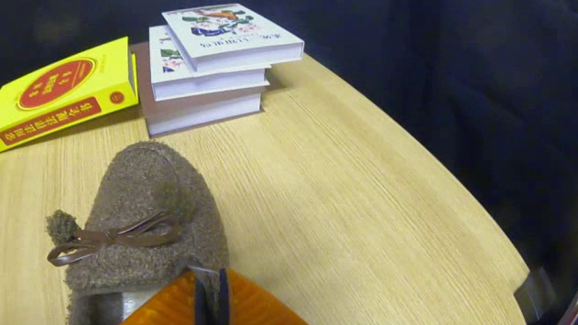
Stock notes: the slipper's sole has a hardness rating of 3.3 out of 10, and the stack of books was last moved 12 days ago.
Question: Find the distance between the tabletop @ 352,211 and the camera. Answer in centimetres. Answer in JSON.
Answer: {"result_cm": 30.0}

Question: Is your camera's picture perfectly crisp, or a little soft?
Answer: It's a little soft, so the fine lettering on the books is hard to make out.

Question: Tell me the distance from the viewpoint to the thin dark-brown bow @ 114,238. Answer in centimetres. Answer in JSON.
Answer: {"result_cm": 12.7}

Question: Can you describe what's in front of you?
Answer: A fuzzy slipper with a bow and a pom-pom sits on a light wood table, with part of something orange at the bottom edge of the view. Behind it are a small stack of books and another book lying at an angle. The background beyond the table is dark.

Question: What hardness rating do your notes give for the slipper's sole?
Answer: The slipper's sole is rated 3.3 out of 10 for hardness.

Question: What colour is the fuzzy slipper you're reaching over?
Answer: Greyish brown

